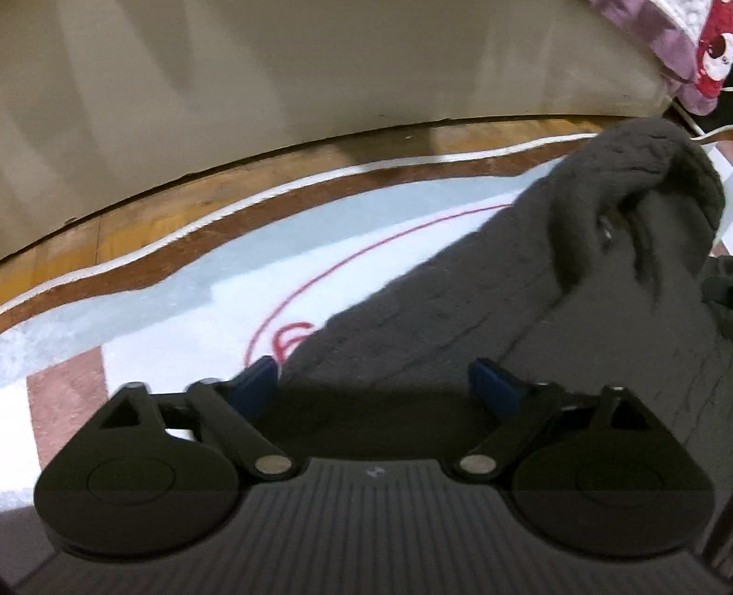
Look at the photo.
Prompt: What's the depth to the point at (331, 526)?
Response: Close to 1.9 inches.

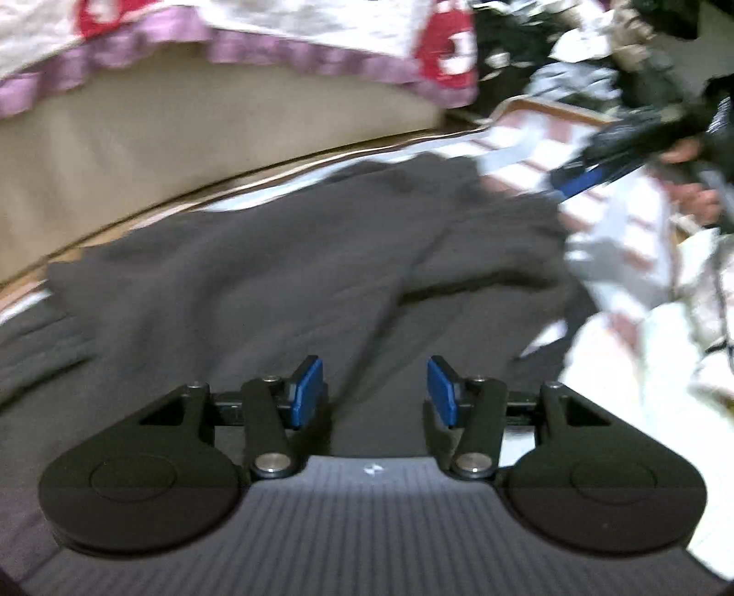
Prompt: What's the depth to the point at (619, 483)?
Response: Close to 1.8 inches.

